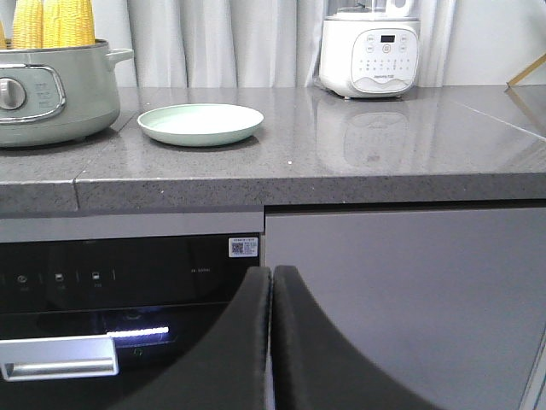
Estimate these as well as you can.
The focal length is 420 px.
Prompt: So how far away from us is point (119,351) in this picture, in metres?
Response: Maybe 0.625 metres.

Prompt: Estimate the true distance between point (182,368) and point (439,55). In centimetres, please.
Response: Close to 119.0 centimetres.

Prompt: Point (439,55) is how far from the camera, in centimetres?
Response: Maybe 110.4 centimetres.

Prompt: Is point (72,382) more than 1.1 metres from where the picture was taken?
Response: Nope

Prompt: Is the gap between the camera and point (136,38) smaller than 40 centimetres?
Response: Nope

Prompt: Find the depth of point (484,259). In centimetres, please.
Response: 61.2 centimetres.

